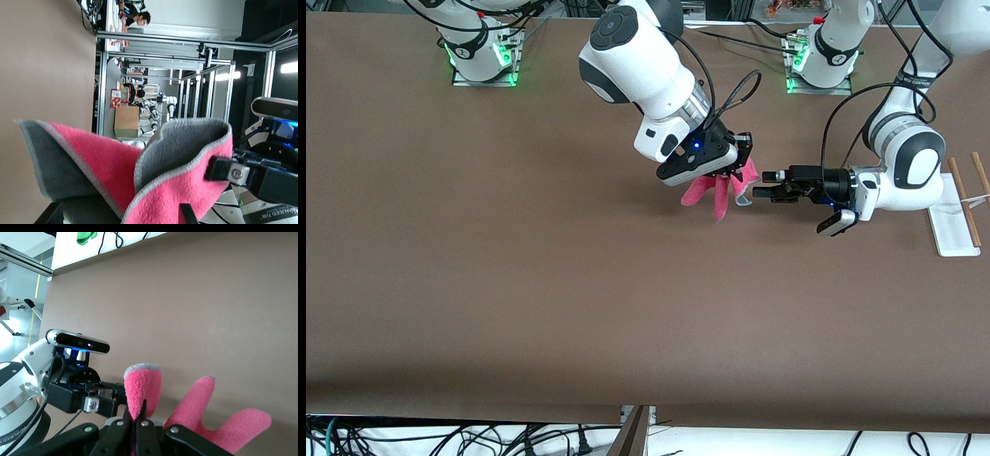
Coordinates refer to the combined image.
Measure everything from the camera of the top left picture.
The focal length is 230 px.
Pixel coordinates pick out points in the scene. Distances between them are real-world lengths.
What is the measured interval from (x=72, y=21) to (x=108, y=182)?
98.2 cm

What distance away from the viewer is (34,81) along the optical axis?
25.56 inches

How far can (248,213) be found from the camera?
0.387 meters

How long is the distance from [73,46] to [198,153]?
0.988 meters

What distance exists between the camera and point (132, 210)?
16.7 centimetres

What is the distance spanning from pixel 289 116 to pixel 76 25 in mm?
1031

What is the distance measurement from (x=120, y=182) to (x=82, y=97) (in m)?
1.117

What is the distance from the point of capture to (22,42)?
22.54 inches

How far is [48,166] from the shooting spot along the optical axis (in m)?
0.193

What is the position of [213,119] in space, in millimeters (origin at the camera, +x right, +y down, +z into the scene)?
(51, 6, 190)

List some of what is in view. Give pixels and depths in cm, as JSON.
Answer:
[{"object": "towel", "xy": [170, 204], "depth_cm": 18.0}]

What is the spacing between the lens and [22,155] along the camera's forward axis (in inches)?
23.46

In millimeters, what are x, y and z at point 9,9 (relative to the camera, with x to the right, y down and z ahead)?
(-310, -227, 508)

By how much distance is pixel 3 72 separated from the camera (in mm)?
492

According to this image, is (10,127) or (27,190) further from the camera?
(27,190)

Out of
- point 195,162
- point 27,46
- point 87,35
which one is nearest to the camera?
point 195,162

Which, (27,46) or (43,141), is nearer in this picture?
(43,141)

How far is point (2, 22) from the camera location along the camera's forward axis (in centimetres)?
48.0
